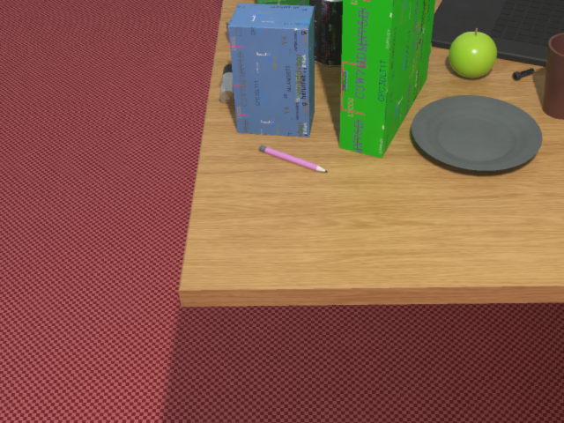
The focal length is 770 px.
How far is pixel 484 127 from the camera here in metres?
0.992

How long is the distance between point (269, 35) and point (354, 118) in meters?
0.144

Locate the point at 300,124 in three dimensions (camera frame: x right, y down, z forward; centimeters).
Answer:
(2.3, -11.1, 98.2)

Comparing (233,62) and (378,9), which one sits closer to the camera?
(378,9)

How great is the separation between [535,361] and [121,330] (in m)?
0.994

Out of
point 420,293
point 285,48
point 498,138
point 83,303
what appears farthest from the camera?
point 83,303

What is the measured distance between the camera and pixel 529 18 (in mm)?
1183

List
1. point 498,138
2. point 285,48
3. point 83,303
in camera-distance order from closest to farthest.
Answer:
point 285,48 → point 498,138 → point 83,303

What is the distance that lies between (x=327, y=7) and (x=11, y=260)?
1.368 meters

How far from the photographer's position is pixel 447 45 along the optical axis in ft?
3.747

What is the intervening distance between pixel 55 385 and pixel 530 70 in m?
1.270

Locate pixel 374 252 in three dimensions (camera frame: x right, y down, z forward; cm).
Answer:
(10.0, 4.5, 83.4)

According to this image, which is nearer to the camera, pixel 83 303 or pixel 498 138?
pixel 498 138

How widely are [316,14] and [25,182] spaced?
4.989 feet

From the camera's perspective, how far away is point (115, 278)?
2024 mm

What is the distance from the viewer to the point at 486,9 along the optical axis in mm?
1213

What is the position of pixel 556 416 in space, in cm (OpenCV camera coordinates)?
(60.0, 44.7, 167.1)

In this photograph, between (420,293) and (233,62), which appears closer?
(420,293)

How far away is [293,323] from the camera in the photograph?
6.195 ft

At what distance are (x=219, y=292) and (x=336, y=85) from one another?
0.410 m

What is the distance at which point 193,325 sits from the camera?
189.4 centimetres

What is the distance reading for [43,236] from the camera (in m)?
2.152

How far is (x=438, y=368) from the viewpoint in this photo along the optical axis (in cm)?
177.5
